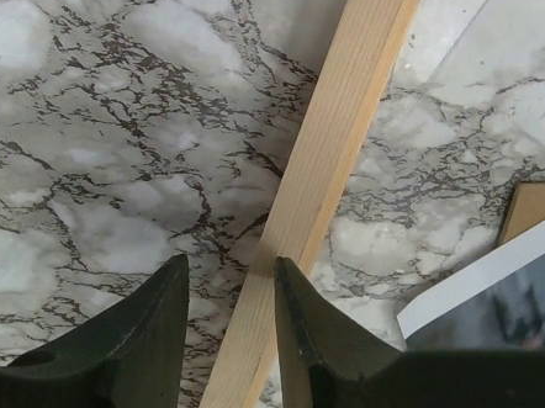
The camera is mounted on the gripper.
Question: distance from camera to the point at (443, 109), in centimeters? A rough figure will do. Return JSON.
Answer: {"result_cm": 17}

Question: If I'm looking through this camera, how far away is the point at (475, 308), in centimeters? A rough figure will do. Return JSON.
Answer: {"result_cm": 21}

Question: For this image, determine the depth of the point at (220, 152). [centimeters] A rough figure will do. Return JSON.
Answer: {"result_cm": 16}

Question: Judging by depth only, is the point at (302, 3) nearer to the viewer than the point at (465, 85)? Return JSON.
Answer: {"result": true}

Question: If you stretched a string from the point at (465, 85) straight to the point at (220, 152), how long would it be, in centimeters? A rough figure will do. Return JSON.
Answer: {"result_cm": 9}

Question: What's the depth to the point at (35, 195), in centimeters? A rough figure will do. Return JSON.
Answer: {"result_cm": 14}

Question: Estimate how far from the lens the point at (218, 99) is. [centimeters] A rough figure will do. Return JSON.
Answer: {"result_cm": 15}

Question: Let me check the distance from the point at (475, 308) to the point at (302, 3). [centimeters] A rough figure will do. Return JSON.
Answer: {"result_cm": 15}

